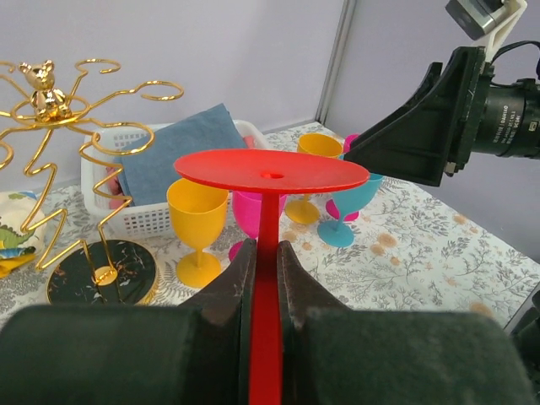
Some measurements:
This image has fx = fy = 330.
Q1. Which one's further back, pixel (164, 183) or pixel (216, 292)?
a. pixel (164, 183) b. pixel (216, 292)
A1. a.

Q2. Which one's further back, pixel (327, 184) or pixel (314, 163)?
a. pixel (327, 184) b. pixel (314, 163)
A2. b.

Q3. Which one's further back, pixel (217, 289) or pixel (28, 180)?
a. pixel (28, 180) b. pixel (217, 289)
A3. a.

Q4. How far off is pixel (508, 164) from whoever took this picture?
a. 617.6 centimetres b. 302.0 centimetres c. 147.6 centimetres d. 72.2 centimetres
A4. d.

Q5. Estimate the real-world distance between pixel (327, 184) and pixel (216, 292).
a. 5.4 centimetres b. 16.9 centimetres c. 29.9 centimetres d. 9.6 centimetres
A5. a.

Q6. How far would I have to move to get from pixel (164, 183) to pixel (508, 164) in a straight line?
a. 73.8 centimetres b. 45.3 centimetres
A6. a.

